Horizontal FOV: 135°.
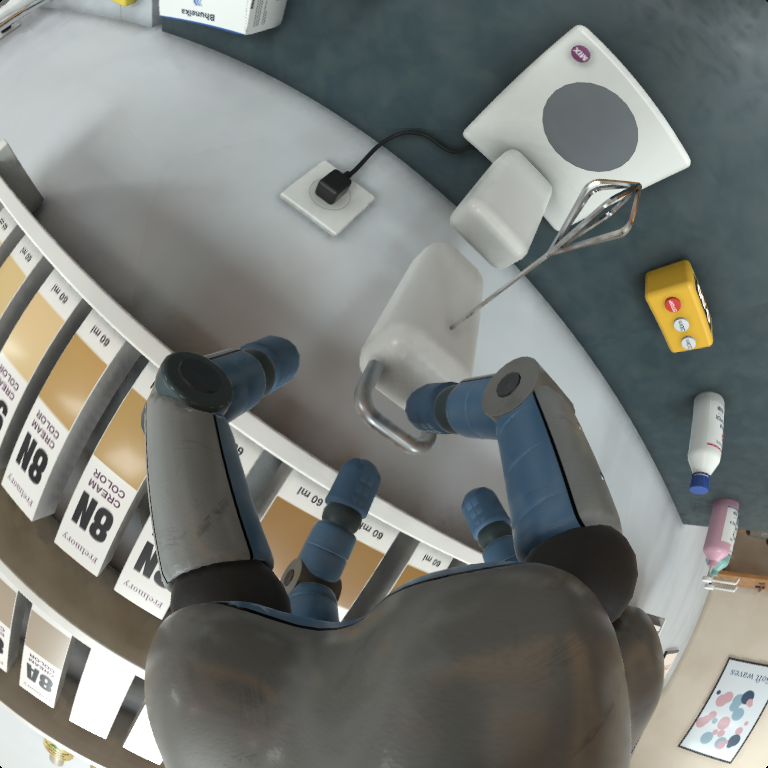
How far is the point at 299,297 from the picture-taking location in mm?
317

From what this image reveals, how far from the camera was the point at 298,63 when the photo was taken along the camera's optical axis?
289 mm

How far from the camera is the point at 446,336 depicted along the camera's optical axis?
7.09 inches

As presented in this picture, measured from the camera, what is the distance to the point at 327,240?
1.100ft

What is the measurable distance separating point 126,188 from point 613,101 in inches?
20.07

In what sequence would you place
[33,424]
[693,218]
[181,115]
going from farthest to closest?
1. [181,115]
2. [693,218]
3. [33,424]

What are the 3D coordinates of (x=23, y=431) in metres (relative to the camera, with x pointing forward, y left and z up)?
(0.127, 0.255, -0.034)

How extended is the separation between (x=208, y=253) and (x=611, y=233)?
0.335 metres

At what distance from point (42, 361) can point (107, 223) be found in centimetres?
19.2

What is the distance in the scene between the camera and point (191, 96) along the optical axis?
0.893 ft

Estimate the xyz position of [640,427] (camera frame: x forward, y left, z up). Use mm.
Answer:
(565, -570, -97)

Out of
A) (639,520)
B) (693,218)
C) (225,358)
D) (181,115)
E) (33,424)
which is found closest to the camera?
(225,358)

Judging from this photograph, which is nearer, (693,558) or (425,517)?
(425,517)

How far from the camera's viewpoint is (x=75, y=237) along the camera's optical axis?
0.216 meters

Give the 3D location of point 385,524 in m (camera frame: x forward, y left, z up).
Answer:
(0.229, -0.001, -0.105)

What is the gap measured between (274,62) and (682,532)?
1.730 meters

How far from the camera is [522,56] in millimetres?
185

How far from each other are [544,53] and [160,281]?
43.1cm

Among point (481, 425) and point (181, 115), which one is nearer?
point (481, 425)

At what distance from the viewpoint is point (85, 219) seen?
22.0cm

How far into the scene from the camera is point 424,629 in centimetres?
2.5

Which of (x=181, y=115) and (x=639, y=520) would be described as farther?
(x=639, y=520)

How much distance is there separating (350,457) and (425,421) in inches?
8.19
